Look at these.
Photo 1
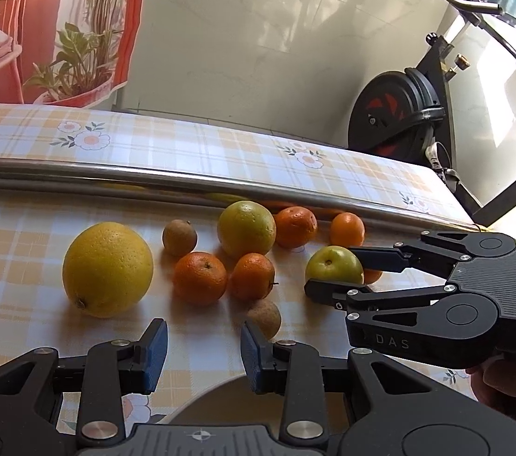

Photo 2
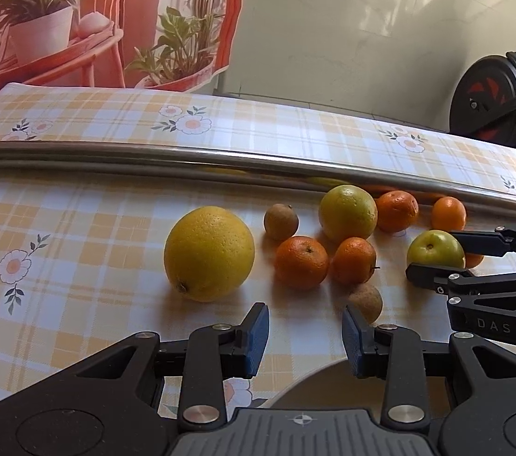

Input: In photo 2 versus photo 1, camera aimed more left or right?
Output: left
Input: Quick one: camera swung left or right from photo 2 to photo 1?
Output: right
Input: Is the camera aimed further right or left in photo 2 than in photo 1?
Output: left
